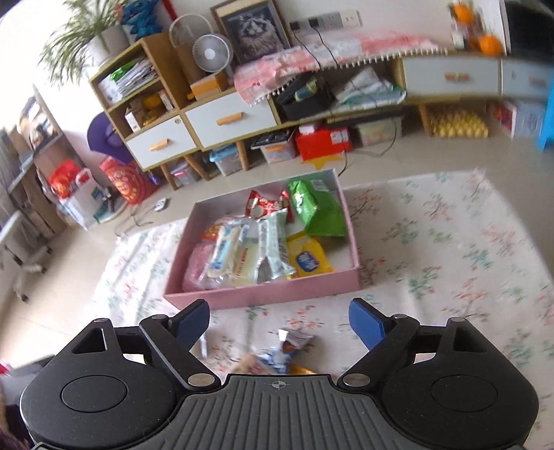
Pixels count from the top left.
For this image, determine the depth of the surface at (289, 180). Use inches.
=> 16.5
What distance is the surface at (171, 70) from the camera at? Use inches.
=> 38.1
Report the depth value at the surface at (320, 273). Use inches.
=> 11.9
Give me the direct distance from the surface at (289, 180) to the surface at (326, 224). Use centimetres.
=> 11.3
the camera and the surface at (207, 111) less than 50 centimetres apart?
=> no
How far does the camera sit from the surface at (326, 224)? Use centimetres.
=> 34.2
